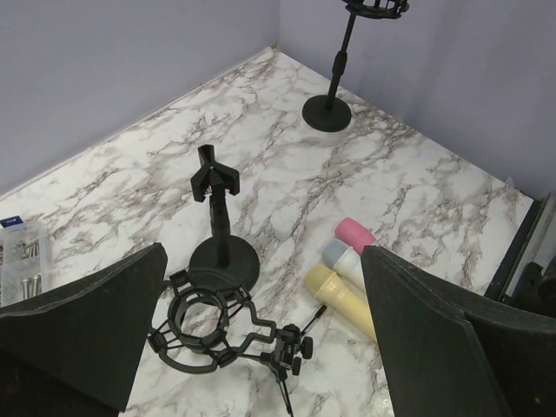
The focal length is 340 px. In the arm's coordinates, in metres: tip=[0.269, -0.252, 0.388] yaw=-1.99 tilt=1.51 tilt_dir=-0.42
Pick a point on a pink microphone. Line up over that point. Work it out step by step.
Pink microphone: at (350, 232)
Spot straight below the gripper: (252, 393)
Offset right in the picture: about 0.146 m
Offset up in the picture: about 0.228 m
Picture right, in the arm's axes = (cos(yaw), sin(yaw)) = (cos(-1.99), sin(-1.99)) = (-0.407, -0.913)
Picture up, in the arm's axes = (-sin(yaw), cos(yaw)) = (0.913, -0.407)
Move = offset right * picture right + offset up * picture up = 0.146 * (-0.407, -0.913) + 0.228 * (0.913, -0.407) = (0.149, -0.226) m
New position = tip + move = (0.269, -0.252) + (0.149, -0.226) = (0.418, -0.478) m
Length of the move = sqrt(0.149^2 + (-0.226)^2) = 0.271 m
Lined up already (within 0.02 m)? 0.271 >= 0.02, so no
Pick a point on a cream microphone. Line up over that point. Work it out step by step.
Cream microphone: at (323, 282)
Spot straight below the gripper: (252, 393)
Offset right in the picture: about 0.094 m
Offset up in the picture: about 0.137 m
Picture right, in the arm's axes = (cos(yaw), sin(yaw)) = (cos(-1.99), sin(-1.99)) = (-0.407, -0.913)
Picture up, in the arm's axes = (-sin(yaw), cos(yaw)) = (0.913, -0.407)
Move = offset right * picture right + offset up * picture up = 0.094 * (-0.407, -0.913) + 0.137 * (0.913, -0.407) = (0.087, -0.142) m
New position = tip + move = (0.269, -0.252) + (0.087, -0.142) = (0.356, -0.394) m
Length of the move = sqrt(0.087^2 + (-0.142)^2) = 0.167 m
Lined up already (within 0.02 m)? 0.167 >= 0.02, so no
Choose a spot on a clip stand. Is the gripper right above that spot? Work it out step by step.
Clip stand: at (224, 258)
Spot straight below the gripper: (252, 393)
Offset right in the picture: about -0.051 m
Offset up in the picture: about 0.170 m
Picture right, in the arm's axes = (cos(yaw), sin(yaw)) = (cos(-1.99), sin(-1.99)) = (-0.407, -0.913)
Picture up, in the arm's axes = (-sin(yaw), cos(yaw)) = (0.913, -0.407)
Move = offset right * picture right + offset up * picture up = -0.051 * (-0.407, -0.913) + 0.170 * (0.913, -0.407) = (0.176, -0.023) m
New position = tip + move = (0.269, -0.252) + (0.176, -0.023) = (0.445, -0.275) m
Length of the move = sqrt(0.176^2 + (-0.023)^2) = 0.177 m
Lined up (within 0.02 m)? 0.177 >= 0.02, so no
